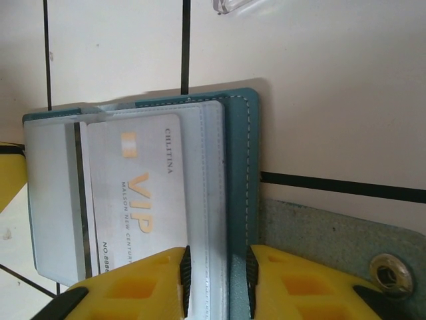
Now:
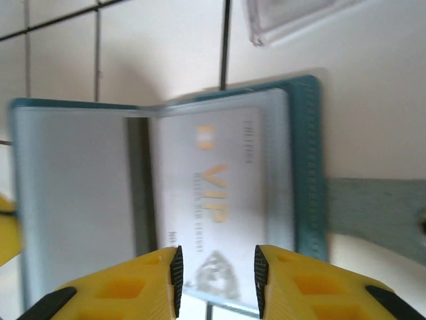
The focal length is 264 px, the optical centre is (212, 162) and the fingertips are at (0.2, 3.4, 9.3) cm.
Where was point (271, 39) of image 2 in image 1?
[237, 4]
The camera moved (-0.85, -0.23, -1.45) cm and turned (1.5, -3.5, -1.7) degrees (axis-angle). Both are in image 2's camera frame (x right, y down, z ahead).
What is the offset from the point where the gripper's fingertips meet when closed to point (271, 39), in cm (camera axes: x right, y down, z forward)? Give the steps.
Same point in image 1: (237, 4)
Lens distortion: small
Corrected for the turn = (237, 4) rotated by (-1.5, 3.5, 1.7) degrees = (257, 13)
Disparity in y = 13 - 39 = -26 px
Pixels from centre = 13 - 162 = -149 px
Depth = (focal length × move down - pixels from centre × move ahead) / disparity = (264 × (-0.23) - (-149) × (-1.45)) / (-26) = (-60.72 - 216.05) / (-26) = -276.77 / (-26) = 10.6 cm
Right of the camera = (x - centre x) × depth / focal length = (271 - 212) × 10.6 / 264 = 2.4 cm
Down from the camera = (y - centre y) × depth / focal length = (39 - 162) × 10.6 / 264 = -4.9 cm
From the fingertips = (right, down, depth) - fingertips = (2.4, -4.9, 10.6) - (0.2, 3.4, 9.3) = (2.2, -8.3, 1.3) cm
Would the fingertips close on that exact spot? no
